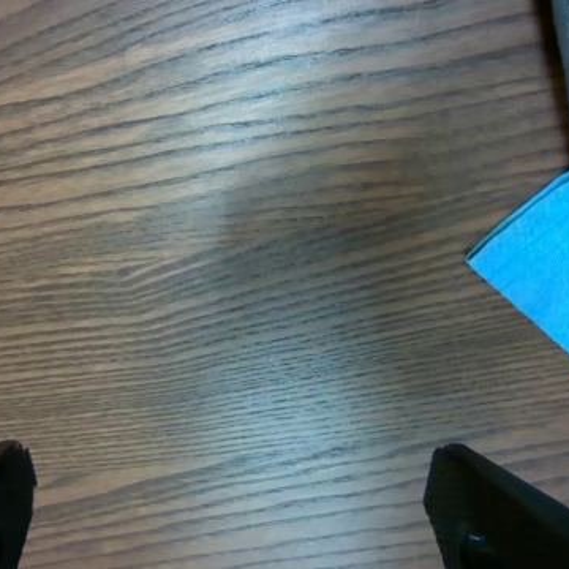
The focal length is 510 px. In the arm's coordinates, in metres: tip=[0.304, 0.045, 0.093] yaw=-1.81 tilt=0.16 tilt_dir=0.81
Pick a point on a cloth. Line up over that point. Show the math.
Cloth: at (535, 258)
Going straight down, the gripper lands at: (269, 283)
Error right in the picture ≈ 0.088 m
Error up in the picture ≈ 0.015 m
Picture right, in the arm's axes = (cos(yaw), sin(yaw)) = (cos(-1.81), sin(-1.81)) = (-0.237, -0.972)
Picture up, in the arm's axes = (-sin(yaw), cos(yaw)) = (0.972, -0.237)
Move = error right * picture right + error up * picture up = 0.088 * (-0.237, -0.972) + 0.015 * (0.972, -0.237) = (-0.006, -0.089) m
Target = tip + move = (0.304, 0.045) + (-0.006, -0.089) = (0.298, -0.044) m
Distance to move = sqrt((-0.006)^2 + (-0.089)^2) = 0.089 m
Lined up to begin with (within 0.02 m)? 0.089 >= 0.02, so no
